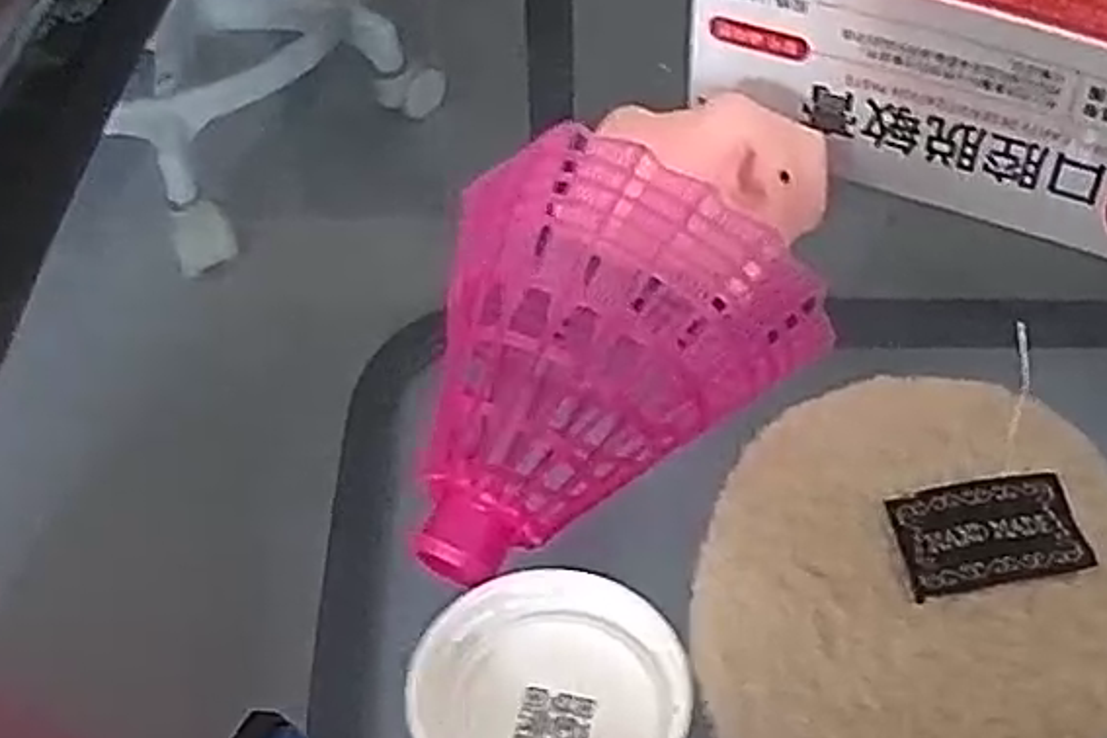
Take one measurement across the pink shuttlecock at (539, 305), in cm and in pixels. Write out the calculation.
Physical span ≈ 5.6 cm
Edge pixels: (465, 197), (652, 469)
Span in pixels = √((652 - 465)² + (469 - 197)²) = 330 px
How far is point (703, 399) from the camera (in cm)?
18.9
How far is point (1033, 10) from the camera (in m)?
0.21
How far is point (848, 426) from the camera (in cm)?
15.8
